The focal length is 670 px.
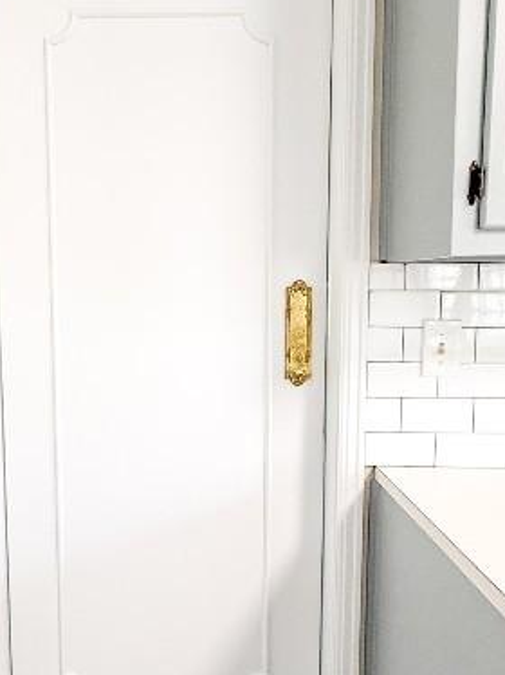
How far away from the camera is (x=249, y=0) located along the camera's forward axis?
57.0 inches

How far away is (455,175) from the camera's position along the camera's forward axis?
1130 millimetres

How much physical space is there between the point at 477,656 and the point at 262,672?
753 mm

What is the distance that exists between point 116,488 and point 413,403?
27.0 inches

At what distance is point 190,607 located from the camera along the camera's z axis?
61.5 inches

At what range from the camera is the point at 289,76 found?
147 centimetres

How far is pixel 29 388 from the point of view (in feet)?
4.81

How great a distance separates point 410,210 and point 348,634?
36.5 inches

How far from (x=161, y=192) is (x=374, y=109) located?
1.56ft

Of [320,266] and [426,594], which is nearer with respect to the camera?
[426,594]

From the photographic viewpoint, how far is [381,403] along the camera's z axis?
1500 mm

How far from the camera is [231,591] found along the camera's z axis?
157 cm

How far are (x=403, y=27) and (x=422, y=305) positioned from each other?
0.55 meters

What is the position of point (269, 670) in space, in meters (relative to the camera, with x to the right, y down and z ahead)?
(0.03, 0.79, 1.60)

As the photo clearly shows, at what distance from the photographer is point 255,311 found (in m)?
1.51

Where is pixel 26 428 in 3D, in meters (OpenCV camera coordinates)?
(-0.52, 0.21, 1.47)

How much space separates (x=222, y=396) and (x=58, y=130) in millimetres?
686

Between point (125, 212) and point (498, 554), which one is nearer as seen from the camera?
point (498, 554)

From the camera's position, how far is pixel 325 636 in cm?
157

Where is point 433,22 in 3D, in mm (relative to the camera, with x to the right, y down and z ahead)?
(302, -537, 1212)

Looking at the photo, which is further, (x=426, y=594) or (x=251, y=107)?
(x=251, y=107)
